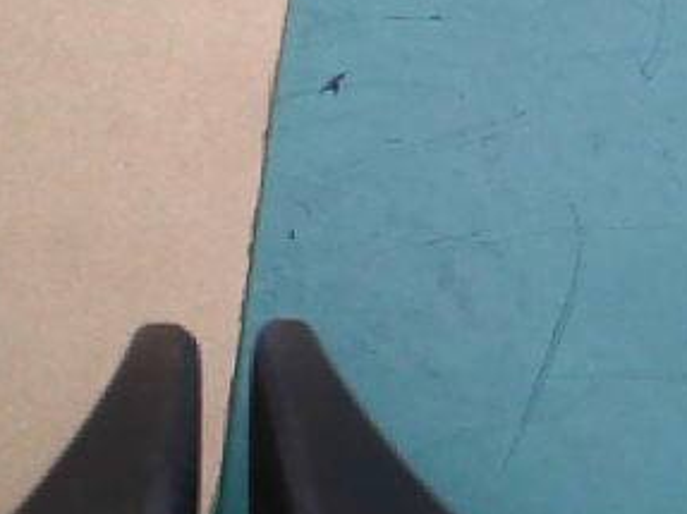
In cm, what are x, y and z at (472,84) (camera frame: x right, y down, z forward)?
(2.6, -3.5, 24.0)

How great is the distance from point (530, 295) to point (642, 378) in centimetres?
2.5

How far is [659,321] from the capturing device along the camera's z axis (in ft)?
0.771

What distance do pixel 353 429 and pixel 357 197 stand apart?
0.138m

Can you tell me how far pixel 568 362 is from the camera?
9.15 inches

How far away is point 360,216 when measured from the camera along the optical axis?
234 mm

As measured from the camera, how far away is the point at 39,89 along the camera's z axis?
23.3 centimetres

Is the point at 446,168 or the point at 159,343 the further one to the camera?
the point at 446,168

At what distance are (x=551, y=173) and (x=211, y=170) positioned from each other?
66 mm

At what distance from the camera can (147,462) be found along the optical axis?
0.302 ft

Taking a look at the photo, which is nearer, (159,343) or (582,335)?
(159,343)

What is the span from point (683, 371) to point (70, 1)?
13.9 centimetres

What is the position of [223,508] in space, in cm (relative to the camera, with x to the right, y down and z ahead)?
(-2.2, 4.6, 22.5)

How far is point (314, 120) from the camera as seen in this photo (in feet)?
0.776

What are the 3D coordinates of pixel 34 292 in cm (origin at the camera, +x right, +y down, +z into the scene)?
(-6.0, 0.7, 22.7)

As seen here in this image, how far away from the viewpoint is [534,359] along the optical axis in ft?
0.762

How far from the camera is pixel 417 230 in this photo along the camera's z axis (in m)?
0.235

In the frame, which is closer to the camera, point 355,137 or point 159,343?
point 159,343

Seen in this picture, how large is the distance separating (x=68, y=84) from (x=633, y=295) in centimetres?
11.7

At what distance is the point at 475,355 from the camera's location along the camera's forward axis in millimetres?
232

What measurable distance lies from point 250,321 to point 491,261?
48 millimetres
